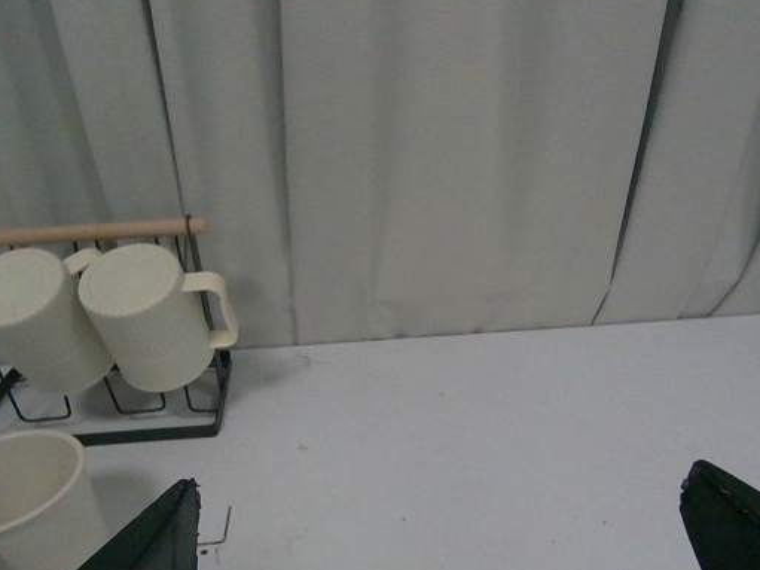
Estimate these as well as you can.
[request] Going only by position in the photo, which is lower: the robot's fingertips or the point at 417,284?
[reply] In the photo, the robot's fingertips appear lower than the point at 417,284.
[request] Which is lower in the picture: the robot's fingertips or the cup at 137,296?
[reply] In the picture, the robot's fingertips appear lower than the cup at 137,296.
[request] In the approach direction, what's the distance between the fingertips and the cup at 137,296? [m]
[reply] 0.312 meters ahead.
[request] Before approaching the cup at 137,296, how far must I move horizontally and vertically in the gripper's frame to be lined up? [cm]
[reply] Shift 17.5 centimeters to the left and 11.1 centimeters down.
